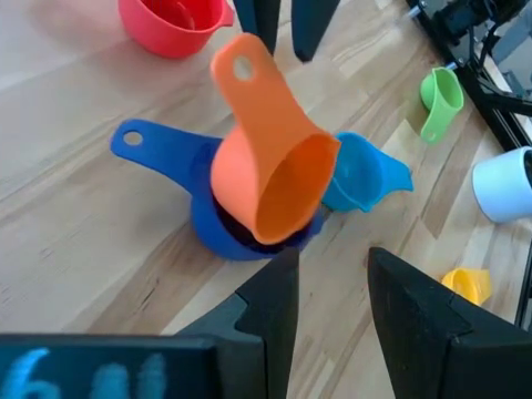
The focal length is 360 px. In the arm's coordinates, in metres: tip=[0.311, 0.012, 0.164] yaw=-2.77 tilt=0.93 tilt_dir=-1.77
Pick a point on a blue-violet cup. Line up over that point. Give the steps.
Blue-violet cup: at (165, 150)
Going straight down, the gripper lands at: (169, 312)
Gap right in the picture ~ -0.029 m
Gap up in the picture ~ 0.092 m
Picture right, in the arm's axes = (cos(yaw), sin(yaw)) = (cos(-2.77), sin(-2.77)) = (-0.932, -0.363)
Picture up, in the arm's axes = (-sin(yaw), cos(yaw)) = (0.363, -0.932)
Move = gap right * picture right + gap up * picture up = -0.029 * (-0.932, -0.363) + 0.092 * (0.363, -0.932) = (0.060, -0.075) m
New position = tip + move = (0.311, 0.012) + (0.060, -0.075) = (0.371, -0.063) m
Length of the move = sqrt(0.060**2 + (-0.075)**2) = 0.096 m
Lined up already (within 0.02 m)? 0.096 >= 0.02, so no
